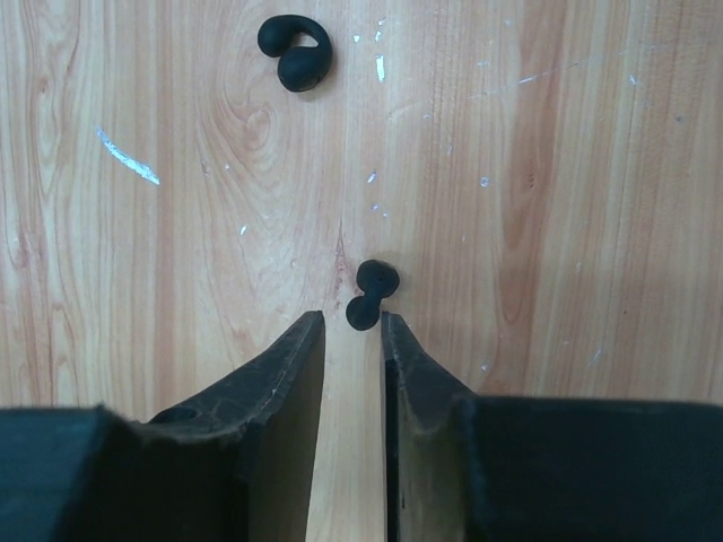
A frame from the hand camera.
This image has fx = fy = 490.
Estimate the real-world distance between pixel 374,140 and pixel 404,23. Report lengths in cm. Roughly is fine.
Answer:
4cm.
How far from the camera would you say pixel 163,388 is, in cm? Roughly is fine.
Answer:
21cm.
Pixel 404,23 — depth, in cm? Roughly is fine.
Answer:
17cm.
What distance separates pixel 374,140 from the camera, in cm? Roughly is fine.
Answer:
18cm.
